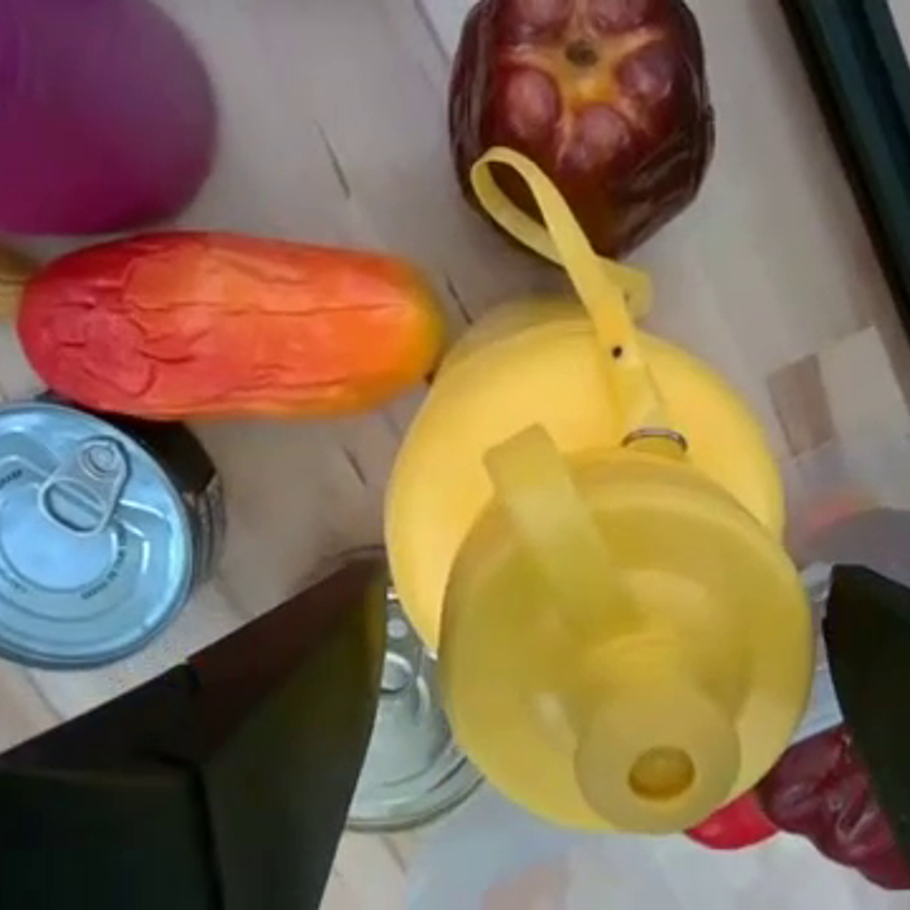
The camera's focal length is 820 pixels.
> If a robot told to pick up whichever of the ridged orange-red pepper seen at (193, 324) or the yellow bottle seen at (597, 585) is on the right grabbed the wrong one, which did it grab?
The ridged orange-red pepper
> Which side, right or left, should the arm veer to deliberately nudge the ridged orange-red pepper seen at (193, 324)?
Left
